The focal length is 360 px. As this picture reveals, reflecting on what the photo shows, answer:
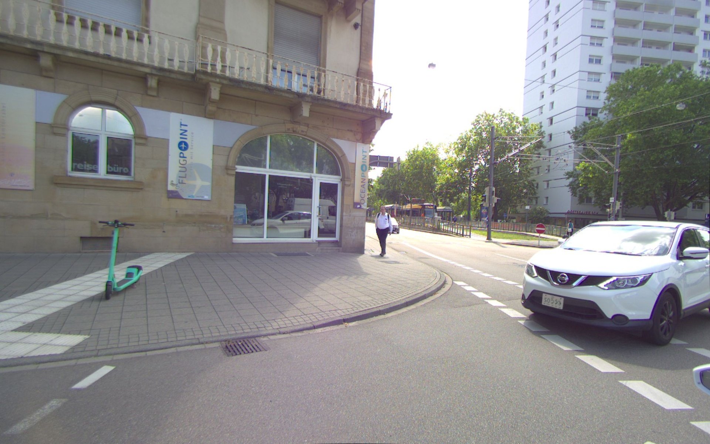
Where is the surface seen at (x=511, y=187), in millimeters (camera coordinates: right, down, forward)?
(28790, -6628, 68152)

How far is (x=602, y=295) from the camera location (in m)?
4.88

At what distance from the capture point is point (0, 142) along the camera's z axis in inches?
319

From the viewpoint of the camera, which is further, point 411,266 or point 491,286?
point 411,266

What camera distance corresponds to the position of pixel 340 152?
12449 mm

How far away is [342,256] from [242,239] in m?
3.13

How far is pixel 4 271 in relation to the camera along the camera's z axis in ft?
21.2

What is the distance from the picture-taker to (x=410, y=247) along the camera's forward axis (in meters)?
18.1

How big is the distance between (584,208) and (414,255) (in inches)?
2190

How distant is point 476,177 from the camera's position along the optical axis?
227 feet

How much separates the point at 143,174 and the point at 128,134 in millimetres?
1084

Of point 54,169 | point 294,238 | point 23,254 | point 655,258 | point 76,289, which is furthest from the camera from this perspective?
point 294,238

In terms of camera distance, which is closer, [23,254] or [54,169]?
[23,254]

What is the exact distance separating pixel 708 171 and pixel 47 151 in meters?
53.8

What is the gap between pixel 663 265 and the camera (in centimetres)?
483

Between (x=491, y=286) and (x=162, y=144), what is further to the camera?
(x=162, y=144)

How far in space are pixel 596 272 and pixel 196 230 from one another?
9449mm

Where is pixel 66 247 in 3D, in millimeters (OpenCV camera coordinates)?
(-7027, 530, 8797)

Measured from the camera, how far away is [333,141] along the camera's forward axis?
40.2 feet

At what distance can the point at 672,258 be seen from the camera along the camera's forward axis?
4.97 meters

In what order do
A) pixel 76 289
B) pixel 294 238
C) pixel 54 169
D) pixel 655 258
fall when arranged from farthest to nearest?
pixel 294 238, pixel 54 169, pixel 76 289, pixel 655 258

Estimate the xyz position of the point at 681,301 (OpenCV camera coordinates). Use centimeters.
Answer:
(458, 104, 515)

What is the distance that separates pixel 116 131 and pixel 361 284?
7.45 m
